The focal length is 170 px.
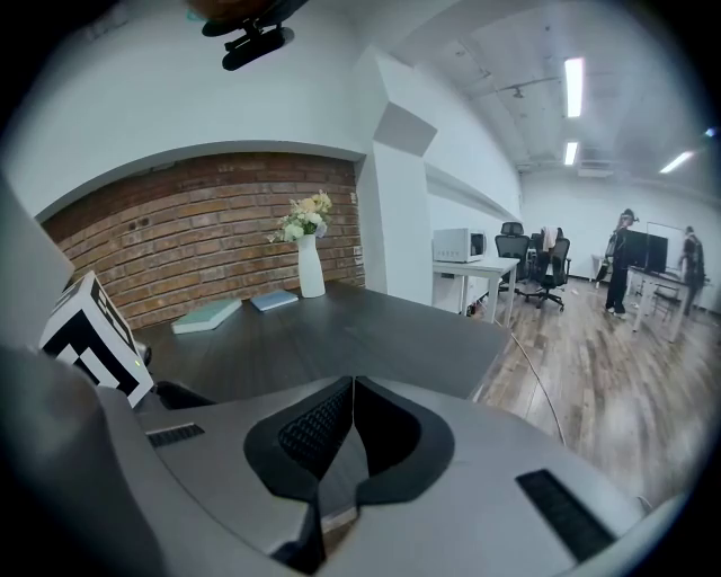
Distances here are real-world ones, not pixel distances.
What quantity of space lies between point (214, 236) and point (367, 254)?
2.359 feet

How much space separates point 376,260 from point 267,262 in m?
0.52

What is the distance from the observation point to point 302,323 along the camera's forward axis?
0.41 metres

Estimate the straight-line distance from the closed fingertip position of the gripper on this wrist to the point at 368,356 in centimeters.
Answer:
16.9

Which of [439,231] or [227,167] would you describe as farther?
[439,231]

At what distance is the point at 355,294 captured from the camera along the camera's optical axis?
602mm

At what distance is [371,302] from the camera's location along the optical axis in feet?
1.67

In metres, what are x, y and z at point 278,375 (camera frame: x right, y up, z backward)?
(-0.118, -0.126, -0.232)

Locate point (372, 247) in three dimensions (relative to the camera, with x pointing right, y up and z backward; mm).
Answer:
(81, 236, -856)

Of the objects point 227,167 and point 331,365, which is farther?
point 227,167

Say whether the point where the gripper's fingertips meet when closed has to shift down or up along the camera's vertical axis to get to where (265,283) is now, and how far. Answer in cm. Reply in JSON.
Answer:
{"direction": "up", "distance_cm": 9.6}

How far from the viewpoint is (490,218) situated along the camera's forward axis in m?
2.00

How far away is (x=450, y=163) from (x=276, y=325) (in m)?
1.60

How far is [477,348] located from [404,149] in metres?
0.99

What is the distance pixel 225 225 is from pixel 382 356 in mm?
738

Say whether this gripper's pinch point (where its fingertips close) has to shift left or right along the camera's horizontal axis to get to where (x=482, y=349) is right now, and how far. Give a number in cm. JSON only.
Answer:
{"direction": "right", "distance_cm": 21.2}

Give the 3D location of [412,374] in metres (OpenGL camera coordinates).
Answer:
(0.077, -0.111, -0.213)

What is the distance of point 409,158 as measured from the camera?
768 millimetres

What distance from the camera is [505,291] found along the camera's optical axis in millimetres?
2302

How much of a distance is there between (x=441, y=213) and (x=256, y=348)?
5.090ft

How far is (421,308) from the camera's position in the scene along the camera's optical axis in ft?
1.41

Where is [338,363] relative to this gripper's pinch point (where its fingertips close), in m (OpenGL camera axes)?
(-0.021, -0.057, -0.149)

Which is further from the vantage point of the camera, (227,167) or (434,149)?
(434,149)

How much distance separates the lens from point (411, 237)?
871 millimetres

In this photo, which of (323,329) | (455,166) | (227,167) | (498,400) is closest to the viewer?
(323,329)

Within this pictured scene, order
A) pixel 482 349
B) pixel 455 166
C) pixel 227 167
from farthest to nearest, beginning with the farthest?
1. pixel 455 166
2. pixel 227 167
3. pixel 482 349

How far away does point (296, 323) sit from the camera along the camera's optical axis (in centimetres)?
40.9
